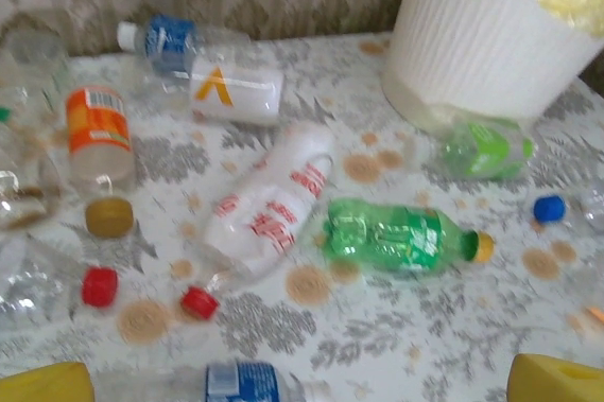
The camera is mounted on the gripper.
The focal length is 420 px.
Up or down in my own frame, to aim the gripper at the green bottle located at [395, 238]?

down

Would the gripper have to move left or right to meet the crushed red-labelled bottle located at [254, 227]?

left

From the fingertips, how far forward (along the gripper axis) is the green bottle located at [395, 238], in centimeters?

26.2 cm

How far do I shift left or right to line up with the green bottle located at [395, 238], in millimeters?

93 mm to the right

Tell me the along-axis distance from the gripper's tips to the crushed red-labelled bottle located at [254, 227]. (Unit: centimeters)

26.4 cm

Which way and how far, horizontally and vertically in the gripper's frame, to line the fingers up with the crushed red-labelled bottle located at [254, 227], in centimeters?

3.4 cm to the left; 9.0 cm down

